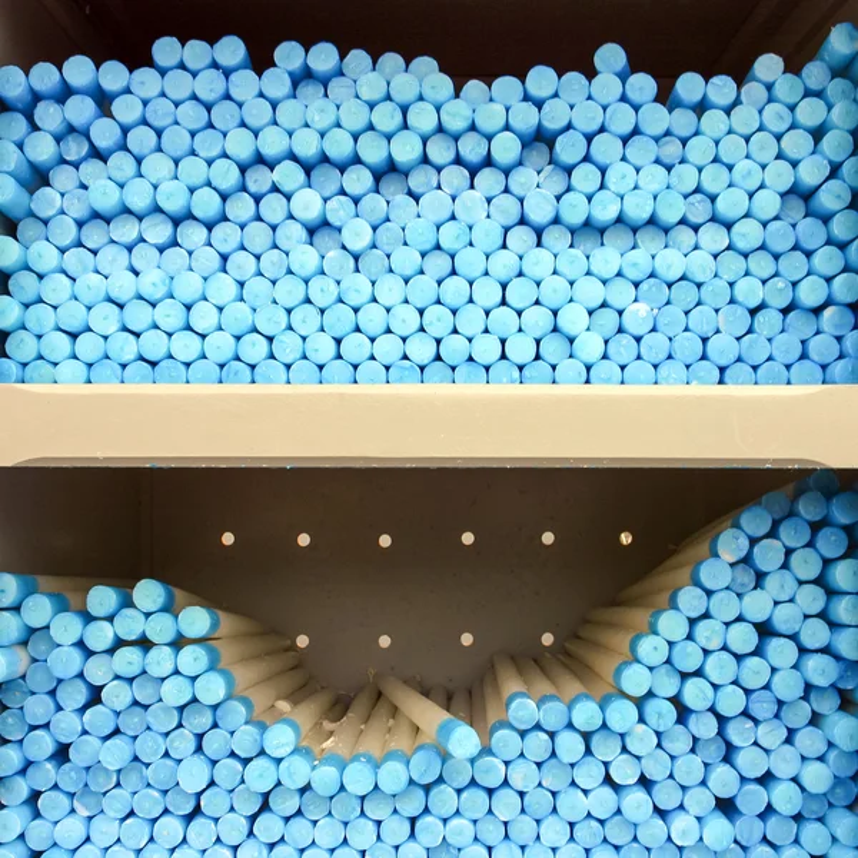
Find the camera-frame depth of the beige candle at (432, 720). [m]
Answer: 0.549m
